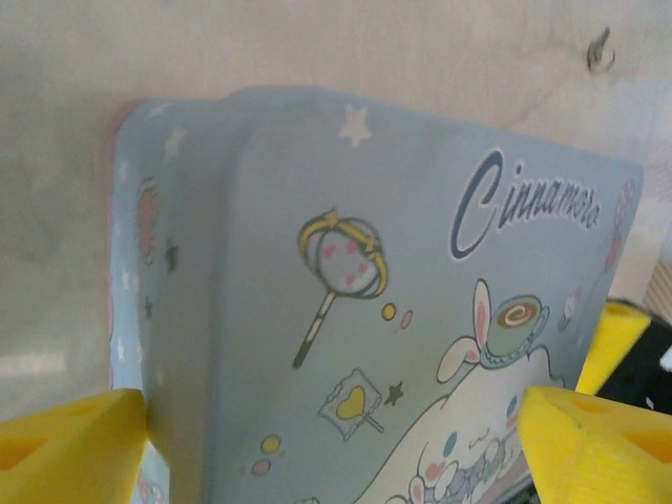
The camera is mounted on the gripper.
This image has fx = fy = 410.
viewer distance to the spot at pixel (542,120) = 24.6 cm
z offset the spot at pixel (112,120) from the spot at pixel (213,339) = 3.8 cm
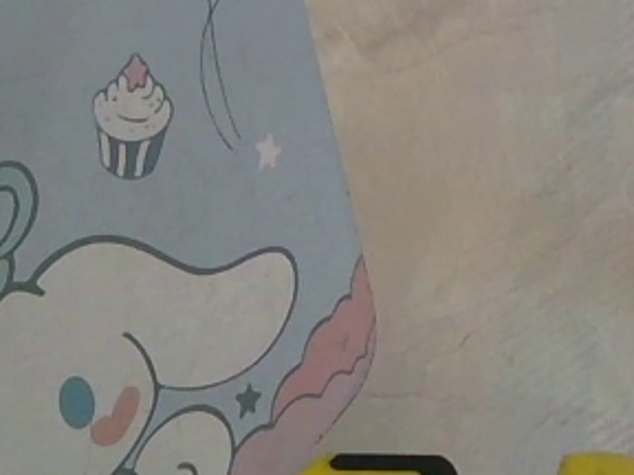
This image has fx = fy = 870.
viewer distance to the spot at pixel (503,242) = 39.9 cm
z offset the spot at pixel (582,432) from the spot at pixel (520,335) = 9.2 cm
